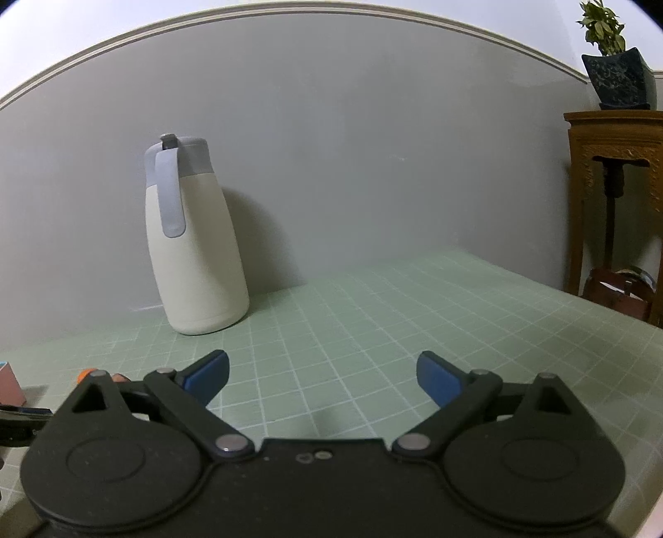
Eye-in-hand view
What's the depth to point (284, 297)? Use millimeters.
483

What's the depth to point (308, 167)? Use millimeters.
487

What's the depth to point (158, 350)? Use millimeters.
354

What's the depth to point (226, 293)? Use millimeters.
389

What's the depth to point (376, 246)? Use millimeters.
550

